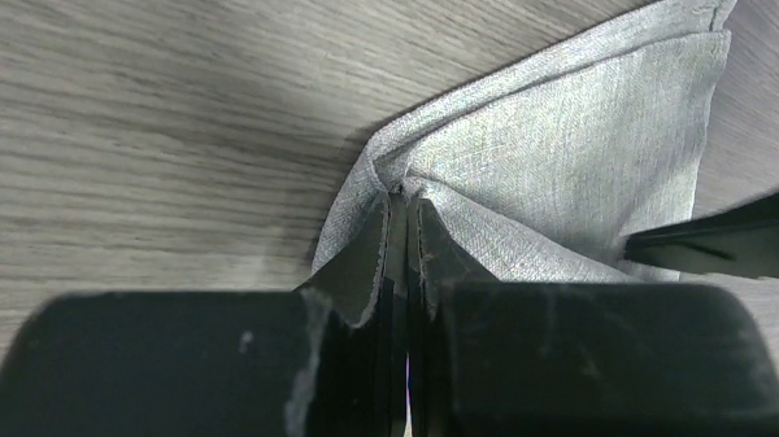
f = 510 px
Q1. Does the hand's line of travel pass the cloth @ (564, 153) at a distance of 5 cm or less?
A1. No.

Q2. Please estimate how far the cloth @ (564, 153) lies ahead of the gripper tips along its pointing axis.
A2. Approx. 3.9 cm.

